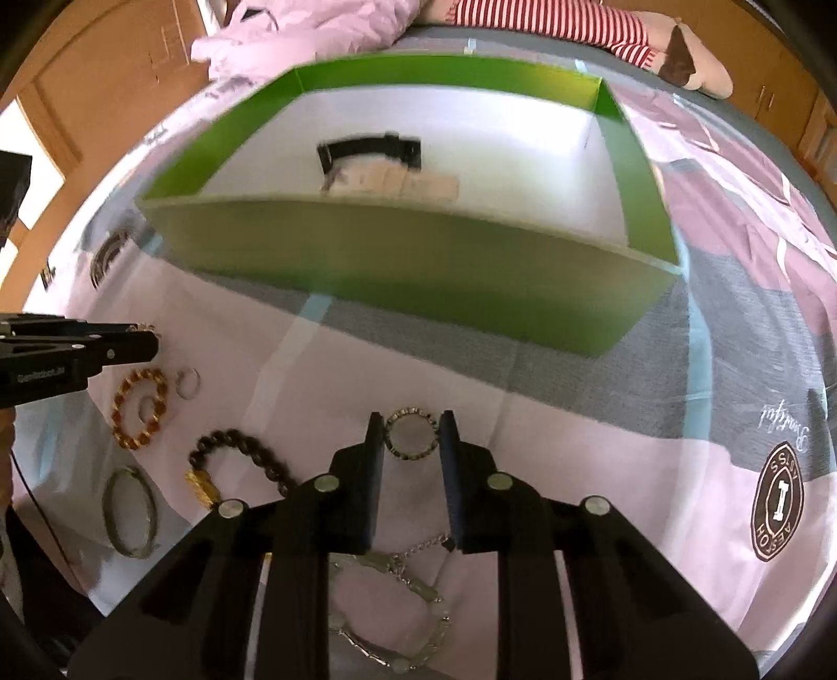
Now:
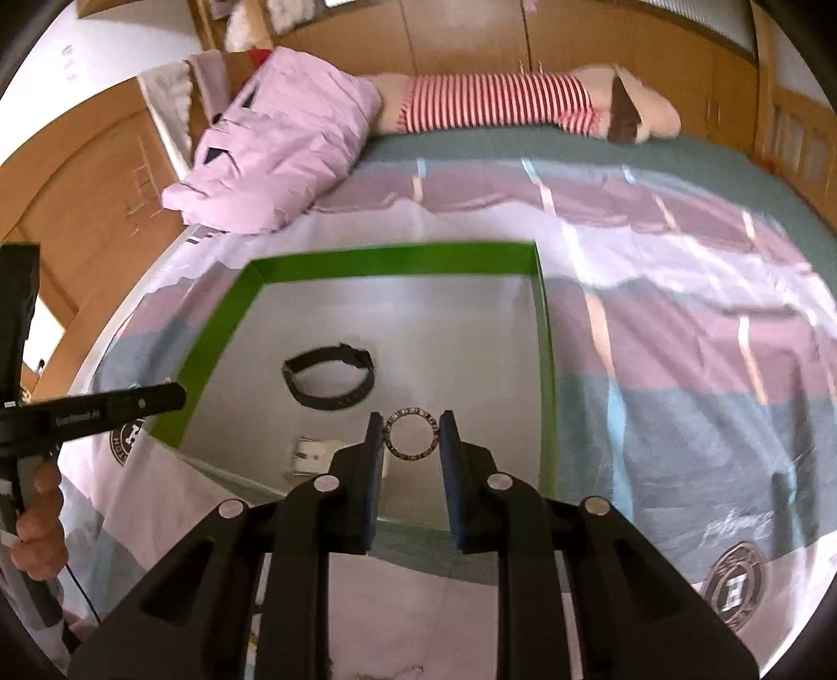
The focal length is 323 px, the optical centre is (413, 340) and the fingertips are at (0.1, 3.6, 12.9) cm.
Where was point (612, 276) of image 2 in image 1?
[665, 152]
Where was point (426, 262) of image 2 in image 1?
[491, 75]
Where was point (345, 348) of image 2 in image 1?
[391, 139]
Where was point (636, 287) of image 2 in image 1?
[689, 166]
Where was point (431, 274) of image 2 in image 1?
[494, 90]
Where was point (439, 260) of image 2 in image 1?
[506, 76]
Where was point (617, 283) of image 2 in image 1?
[669, 159]
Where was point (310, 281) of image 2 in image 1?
[355, 88]
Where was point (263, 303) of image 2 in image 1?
[300, 107]
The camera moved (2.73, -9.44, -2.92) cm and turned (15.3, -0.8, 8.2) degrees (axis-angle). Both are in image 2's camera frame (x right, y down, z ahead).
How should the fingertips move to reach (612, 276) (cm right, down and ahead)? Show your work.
Same point in image 1: (665, 152)
Lens distortion: too large to triangulate
Estimated depth ≈ 27.3 cm
Right of the camera ≈ 19.8 cm
Down from the camera ≈ -6.4 cm
Offset = (right, down, depth) - fingertips = (19.8, -6.4, 27.3) - (0.1, 3.6, 12.9) = (19.7, -10.0, 14.4) cm
Between the fingers? no
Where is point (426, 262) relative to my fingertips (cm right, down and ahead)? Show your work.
Same point in image 1: (491, 75)
Lens distortion: too large to triangulate
Estimated depth ≈ 26.3 cm
Right of the camera ≈ 1.0 cm
Down from the camera ≈ -6.5 cm
Offset = (right, down, depth) - fingertips = (1.0, -6.5, 26.3) - (0.1, 3.6, 12.9) = (0.9, -10.1, 13.4) cm
Between the fingers? no
